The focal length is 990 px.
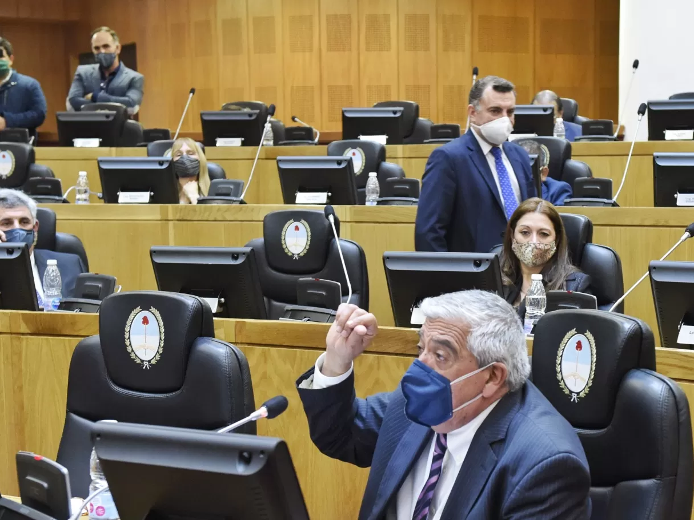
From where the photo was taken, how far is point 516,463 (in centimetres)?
179

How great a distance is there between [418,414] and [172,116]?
10.5 meters

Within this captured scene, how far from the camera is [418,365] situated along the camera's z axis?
6.47 feet

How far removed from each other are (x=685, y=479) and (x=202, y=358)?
1.16m

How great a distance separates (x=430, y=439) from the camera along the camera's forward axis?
2.05 meters

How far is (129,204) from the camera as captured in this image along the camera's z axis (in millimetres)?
5383

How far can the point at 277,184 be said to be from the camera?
7123 millimetres

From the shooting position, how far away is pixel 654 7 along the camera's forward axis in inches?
332

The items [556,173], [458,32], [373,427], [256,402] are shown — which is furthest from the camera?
[458,32]

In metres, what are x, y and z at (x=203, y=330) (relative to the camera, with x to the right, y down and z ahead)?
(-0.36, 0.18, 2.51)

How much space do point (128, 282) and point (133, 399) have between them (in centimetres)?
287

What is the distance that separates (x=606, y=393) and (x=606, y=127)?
227 inches

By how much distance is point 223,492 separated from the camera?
4.31 feet

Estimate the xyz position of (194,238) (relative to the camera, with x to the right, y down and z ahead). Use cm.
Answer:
(-82, -11, 530)

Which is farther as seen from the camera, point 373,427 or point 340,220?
point 340,220

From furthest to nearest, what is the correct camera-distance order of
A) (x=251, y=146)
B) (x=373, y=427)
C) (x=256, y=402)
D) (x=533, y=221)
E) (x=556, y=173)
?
(x=251, y=146)
(x=556, y=173)
(x=533, y=221)
(x=256, y=402)
(x=373, y=427)

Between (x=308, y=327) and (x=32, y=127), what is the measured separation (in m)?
5.87

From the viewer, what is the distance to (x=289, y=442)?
2.95 metres

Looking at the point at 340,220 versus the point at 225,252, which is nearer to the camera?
the point at 225,252

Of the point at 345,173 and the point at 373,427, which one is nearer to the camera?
the point at 373,427

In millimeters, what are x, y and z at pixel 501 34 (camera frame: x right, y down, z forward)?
(1739, -2535, 11076)

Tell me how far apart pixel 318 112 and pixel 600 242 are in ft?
22.5

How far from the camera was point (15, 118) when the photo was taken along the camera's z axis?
309 inches
